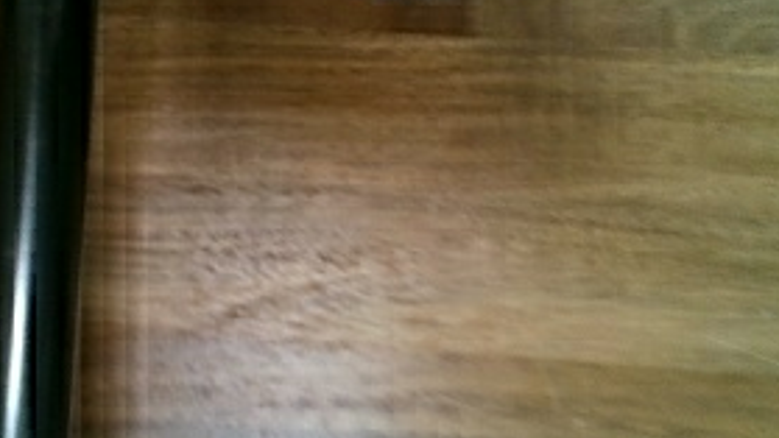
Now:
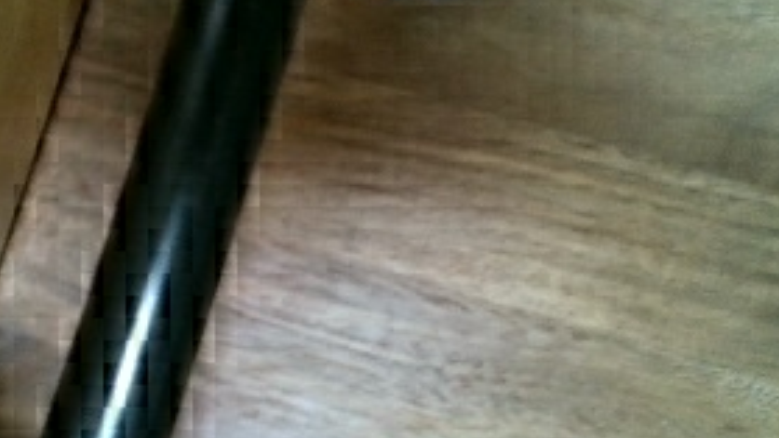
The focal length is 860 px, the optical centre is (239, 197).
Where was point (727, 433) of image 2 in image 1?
[446, 244]
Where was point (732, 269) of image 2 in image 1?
[426, 109]
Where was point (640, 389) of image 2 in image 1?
[370, 224]
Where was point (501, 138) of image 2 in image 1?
[219, 41]
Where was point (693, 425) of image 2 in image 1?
[418, 244]
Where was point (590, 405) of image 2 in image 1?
[333, 247]
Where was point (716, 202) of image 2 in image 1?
[403, 57]
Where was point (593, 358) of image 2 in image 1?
[328, 208]
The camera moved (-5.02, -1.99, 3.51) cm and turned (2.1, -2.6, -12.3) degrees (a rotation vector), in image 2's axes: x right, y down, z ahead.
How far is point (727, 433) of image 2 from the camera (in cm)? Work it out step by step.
Match in image 1: (446, 244)
Lens distortion: small
Without the rotation = (446, 244) rotated by (-2.1, 2.6, 12.3) degrees = (470, 324)
Shift in x = 470 − 727 = -257 px
Pixels from centre = 470 − 239 = 231 px
Depth = (focal length × move right − pixels from centre × move ahead) / shift = (860 × (-5.02) − 231 × 3.51) / (-257) = (-4317.2 − 810.81) / (-257) = -5128.01 / (-257) = 20.0 cm
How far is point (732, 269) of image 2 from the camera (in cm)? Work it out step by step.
Match in image 1: (426, 109)
Lens distortion: small
Without the rotation = (426, 109) rotated by (-2.1, 2.6, 12.3) degrees = (478, 186)
Shift in x = 478 − 732 = -254 px
Pixels from centre = 478 − 239 = 239 px
Depth = (focal length × move right − pixels from centre × move ahead) / shift = (860 × (-5.02) − 239 × 3.51) / (-254) = (-4317.2 − 838.89) / (-254) = -5156.09 / (-254) = 20.3 cm
